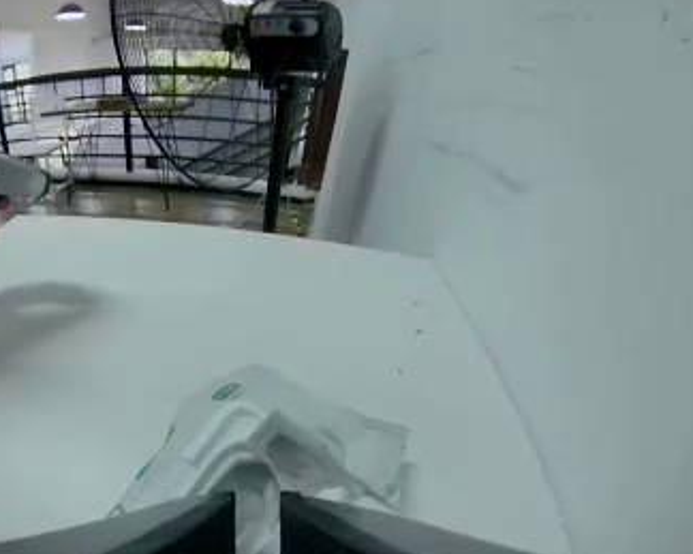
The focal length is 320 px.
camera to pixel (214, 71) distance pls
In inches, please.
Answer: About 91.1 in.
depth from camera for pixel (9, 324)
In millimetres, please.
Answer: Somewhere near 169 mm.
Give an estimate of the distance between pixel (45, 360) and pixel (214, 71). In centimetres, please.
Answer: 287.5 cm
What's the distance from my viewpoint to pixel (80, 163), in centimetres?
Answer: That's 211.0 cm.
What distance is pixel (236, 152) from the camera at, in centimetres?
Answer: The depth is 281.5 cm.
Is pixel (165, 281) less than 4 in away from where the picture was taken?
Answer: nope
